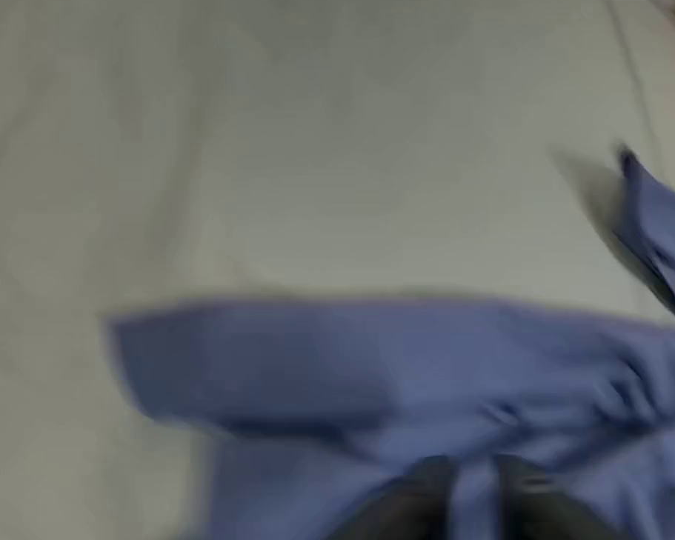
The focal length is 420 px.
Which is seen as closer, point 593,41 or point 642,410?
point 642,410

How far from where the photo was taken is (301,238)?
0.210 meters

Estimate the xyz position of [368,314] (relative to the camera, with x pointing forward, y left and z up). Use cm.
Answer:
(16.8, -1.2, -1.8)

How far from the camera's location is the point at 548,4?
0.421 metres

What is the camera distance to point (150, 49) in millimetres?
267

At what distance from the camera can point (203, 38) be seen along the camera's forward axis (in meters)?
0.278

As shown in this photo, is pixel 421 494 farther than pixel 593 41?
No

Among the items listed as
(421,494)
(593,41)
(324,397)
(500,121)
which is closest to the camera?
(421,494)

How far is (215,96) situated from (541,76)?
0.891ft

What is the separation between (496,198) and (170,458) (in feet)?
0.722

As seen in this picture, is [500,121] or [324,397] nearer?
[324,397]

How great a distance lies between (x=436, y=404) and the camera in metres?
0.157

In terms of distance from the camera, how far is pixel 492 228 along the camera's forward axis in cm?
22.8

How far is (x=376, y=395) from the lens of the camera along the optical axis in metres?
0.153

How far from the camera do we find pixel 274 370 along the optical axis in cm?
15.8

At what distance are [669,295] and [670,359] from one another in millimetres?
84

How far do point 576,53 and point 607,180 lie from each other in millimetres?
200

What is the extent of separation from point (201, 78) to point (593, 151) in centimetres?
29.4

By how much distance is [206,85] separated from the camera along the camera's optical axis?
253 mm

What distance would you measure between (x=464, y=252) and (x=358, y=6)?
25.2 centimetres

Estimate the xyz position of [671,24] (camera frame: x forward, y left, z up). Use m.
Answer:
(0.579, -0.639, 0.541)

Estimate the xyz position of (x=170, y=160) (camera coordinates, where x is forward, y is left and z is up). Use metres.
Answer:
(0.223, 0.095, 0.059)

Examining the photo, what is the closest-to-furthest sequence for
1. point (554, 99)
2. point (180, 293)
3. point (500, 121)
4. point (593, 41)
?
1. point (180, 293)
2. point (500, 121)
3. point (554, 99)
4. point (593, 41)
